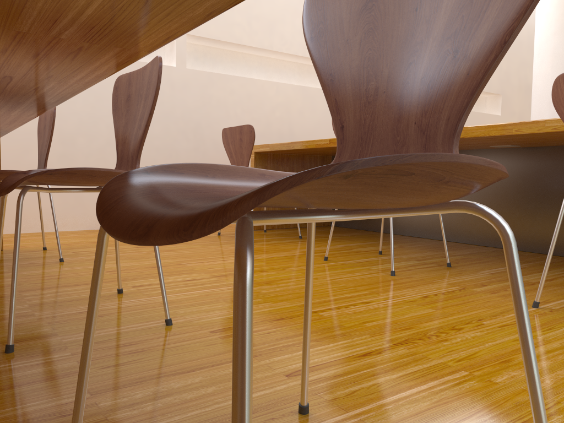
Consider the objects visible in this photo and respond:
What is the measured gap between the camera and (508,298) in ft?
5.19

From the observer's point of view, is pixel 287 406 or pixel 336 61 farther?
pixel 287 406

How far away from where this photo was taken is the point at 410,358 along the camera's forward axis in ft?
3.41

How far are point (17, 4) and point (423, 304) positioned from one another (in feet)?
4.27

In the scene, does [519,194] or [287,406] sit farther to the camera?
[519,194]

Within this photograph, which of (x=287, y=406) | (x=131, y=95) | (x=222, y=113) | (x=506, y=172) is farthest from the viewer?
(x=222, y=113)

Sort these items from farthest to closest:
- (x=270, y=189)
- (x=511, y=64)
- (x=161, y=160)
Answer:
(x=511, y=64) > (x=161, y=160) > (x=270, y=189)

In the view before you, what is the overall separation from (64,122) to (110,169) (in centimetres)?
241

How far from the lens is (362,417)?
0.78m

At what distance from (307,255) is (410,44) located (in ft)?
1.05

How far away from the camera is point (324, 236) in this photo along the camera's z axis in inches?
127

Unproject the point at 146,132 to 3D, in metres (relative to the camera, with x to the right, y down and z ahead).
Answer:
(-0.35, -0.20, 1.26)

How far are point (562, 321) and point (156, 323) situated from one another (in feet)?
3.57

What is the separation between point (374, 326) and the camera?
126 centimetres

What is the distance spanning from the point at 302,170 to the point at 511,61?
4127 mm

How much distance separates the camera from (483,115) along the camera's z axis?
6005 millimetres

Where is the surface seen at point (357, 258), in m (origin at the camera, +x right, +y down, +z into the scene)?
(0.36, 0.22, 2.33)

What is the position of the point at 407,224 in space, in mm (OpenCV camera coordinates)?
(840, 90, 3276)

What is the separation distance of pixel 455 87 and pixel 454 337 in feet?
2.75

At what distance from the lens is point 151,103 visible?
4.04 ft

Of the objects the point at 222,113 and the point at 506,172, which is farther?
the point at 222,113

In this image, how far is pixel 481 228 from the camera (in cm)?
283

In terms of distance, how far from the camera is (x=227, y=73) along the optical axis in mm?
4194
